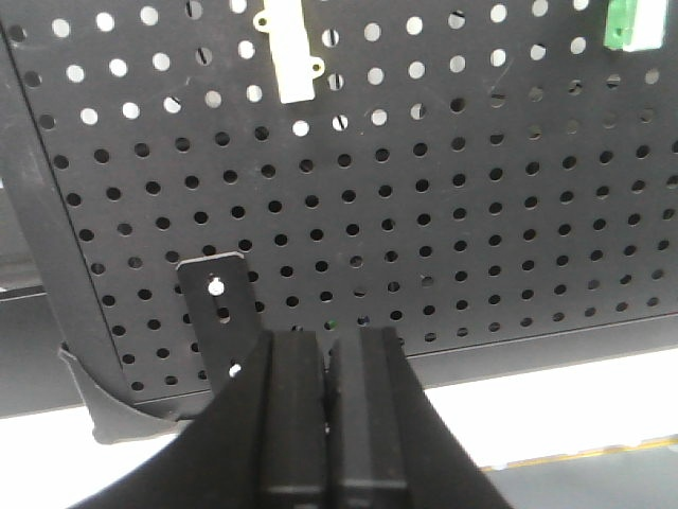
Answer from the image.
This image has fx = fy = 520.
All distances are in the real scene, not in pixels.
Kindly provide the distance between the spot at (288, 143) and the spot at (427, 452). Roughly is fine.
The distance is about 16cm.
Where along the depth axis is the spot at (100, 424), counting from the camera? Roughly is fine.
Approximately 26cm.
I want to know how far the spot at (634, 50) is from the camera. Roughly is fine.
19cm or so.
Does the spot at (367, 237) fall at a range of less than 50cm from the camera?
yes
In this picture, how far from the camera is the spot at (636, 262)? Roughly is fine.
That's 25cm.
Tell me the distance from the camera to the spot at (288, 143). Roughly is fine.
Approximately 21cm.
